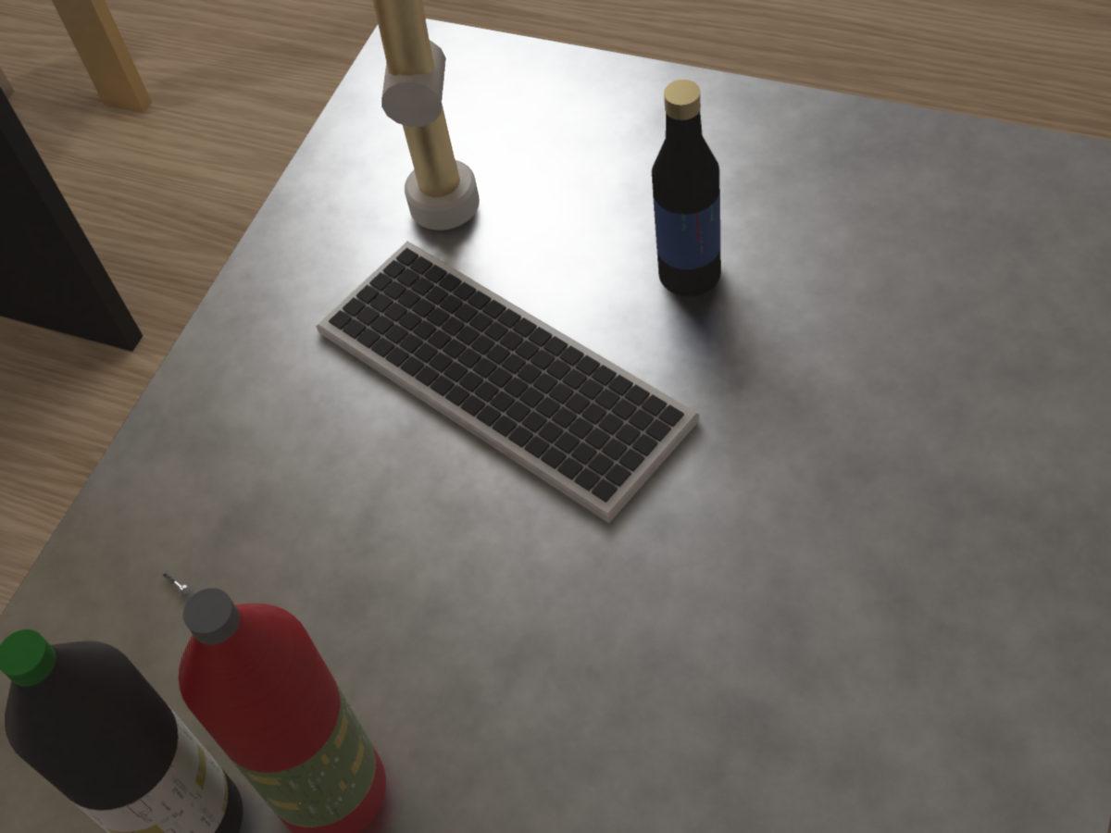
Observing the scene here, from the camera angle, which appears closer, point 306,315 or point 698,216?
point 698,216

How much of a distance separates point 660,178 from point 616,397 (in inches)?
7.75

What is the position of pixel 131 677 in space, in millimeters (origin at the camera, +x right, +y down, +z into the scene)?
(-273, 168, 906)

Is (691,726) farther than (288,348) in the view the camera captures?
No

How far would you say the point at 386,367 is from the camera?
4.289 feet

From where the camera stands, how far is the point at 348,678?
115.0 cm

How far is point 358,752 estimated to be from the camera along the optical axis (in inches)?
40.00

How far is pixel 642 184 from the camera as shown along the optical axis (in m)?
1.421

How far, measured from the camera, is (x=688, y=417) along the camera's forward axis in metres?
1.241

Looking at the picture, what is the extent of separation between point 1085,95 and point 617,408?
5.410ft

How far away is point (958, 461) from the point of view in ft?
3.947

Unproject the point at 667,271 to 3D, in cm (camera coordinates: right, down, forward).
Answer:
(10.5, -13.6, 131.7)

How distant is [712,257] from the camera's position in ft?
4.267

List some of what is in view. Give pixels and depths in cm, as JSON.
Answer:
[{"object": "bottle", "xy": [686, 197], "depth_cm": 122.2}]

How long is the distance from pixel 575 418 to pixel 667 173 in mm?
229

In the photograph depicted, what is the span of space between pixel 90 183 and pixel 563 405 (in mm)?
1711

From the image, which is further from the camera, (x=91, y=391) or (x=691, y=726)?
(x=91, y=391)

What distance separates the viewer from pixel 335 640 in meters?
1.171
